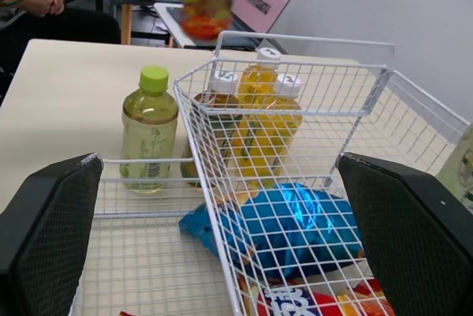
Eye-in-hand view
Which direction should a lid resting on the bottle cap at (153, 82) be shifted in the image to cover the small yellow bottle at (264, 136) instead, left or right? right
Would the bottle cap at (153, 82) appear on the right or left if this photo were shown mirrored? right
